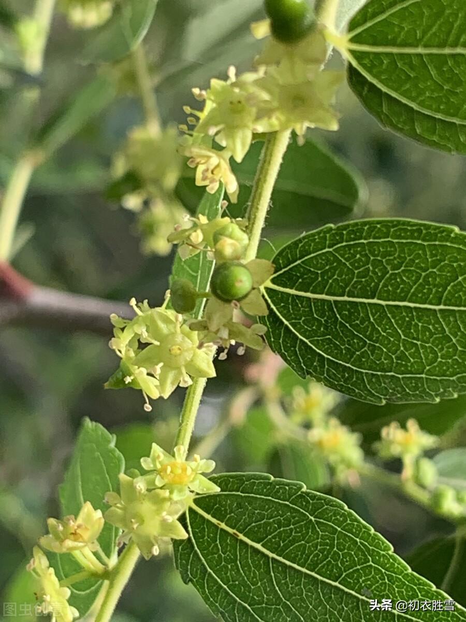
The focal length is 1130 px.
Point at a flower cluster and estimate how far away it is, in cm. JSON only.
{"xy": [260, 105], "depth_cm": 9.2}
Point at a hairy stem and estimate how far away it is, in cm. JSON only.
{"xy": [255, 232], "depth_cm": 9.6}
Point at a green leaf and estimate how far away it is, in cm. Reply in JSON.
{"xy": [93, 489], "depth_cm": 11.4}
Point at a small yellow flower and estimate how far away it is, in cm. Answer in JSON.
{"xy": [158, 354], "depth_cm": 9.6}
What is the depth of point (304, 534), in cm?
9.6
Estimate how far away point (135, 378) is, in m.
0.099
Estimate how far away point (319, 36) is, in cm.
9.0
